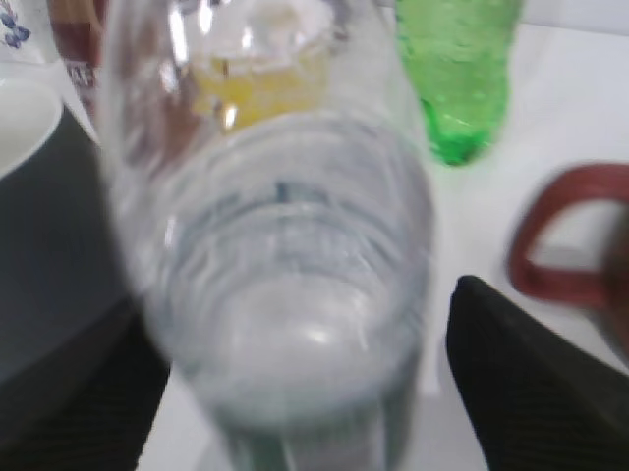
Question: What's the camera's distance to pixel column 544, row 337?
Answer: 0.09m

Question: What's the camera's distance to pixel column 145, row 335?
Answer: 0.10m

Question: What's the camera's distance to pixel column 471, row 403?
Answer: 0.11m

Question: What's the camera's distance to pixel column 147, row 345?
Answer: 0.10m

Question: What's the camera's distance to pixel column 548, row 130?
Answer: 0.25m

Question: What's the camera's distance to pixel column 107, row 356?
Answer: 0.08m

